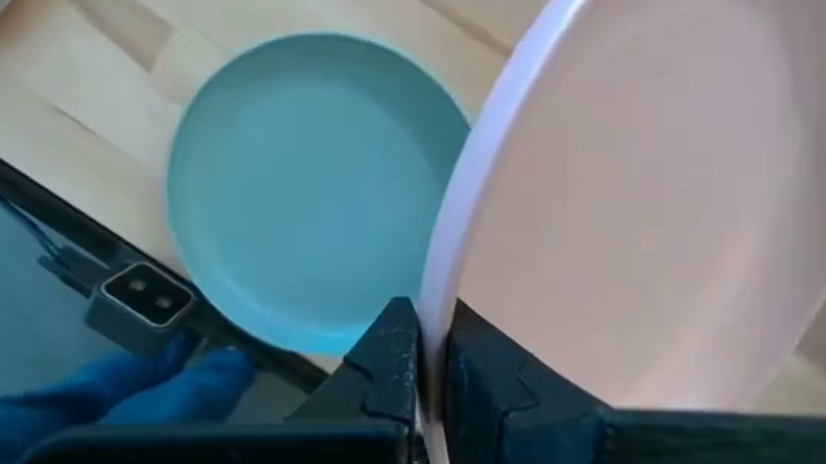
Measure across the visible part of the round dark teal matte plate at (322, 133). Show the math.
Real size ≈ 18.6 cm
Edges: (257, 336), (352, 38)
Size in pixels = √((352 − 257)² + (336 − 38)²) = 313 px
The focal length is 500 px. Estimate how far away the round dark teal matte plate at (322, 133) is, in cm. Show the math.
Depth = focal length × real size / size in pixels = 500 × 18.6 / 313 = 29.7 cm
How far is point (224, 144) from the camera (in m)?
0.30
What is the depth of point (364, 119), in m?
0.29
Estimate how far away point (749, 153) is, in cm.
15.9
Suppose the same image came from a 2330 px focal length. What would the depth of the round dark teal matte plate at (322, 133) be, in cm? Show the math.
Depth = focal length × real size / size in pixels = 2330 × 18.6 / 313 = 138.5 cm
